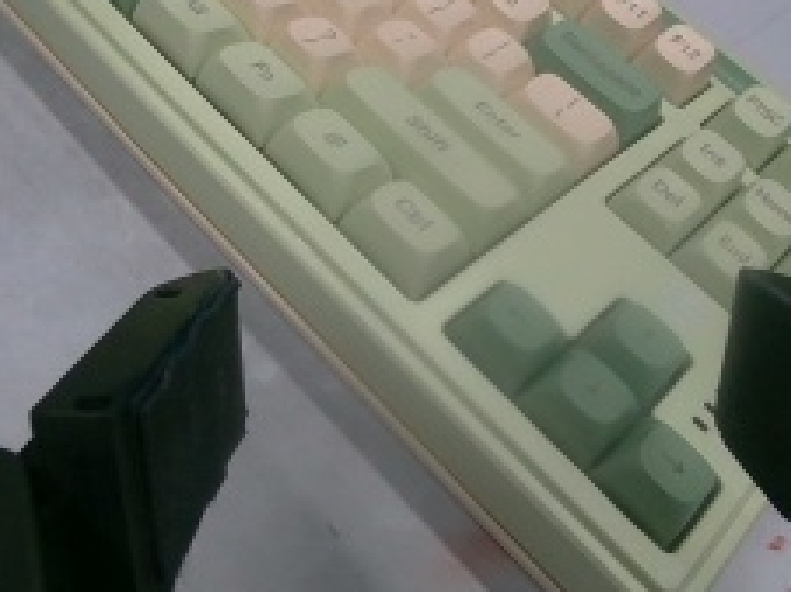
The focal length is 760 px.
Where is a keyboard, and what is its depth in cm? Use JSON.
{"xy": [481, 159], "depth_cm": 16.5}
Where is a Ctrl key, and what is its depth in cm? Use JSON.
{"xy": [400, 229], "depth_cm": 14.9}
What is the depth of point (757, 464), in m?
0.094
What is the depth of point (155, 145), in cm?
16.5
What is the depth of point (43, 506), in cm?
6.8
